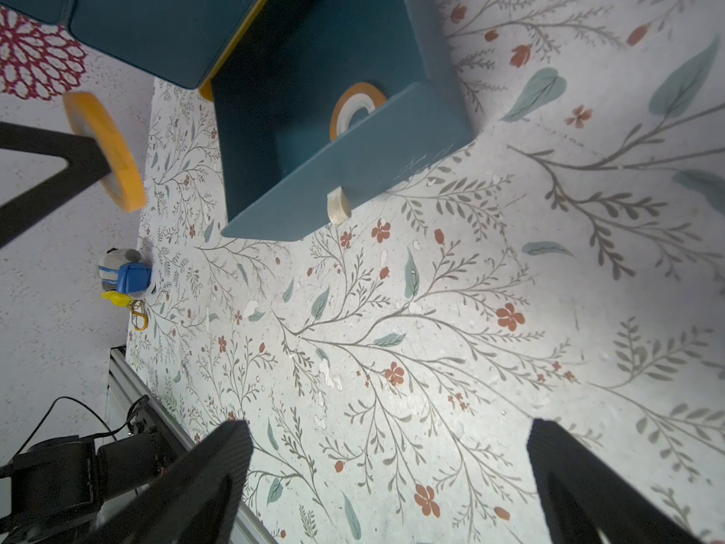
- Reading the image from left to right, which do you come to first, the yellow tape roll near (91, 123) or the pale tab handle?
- The yellow tape roll.
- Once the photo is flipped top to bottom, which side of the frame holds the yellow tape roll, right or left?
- Left.
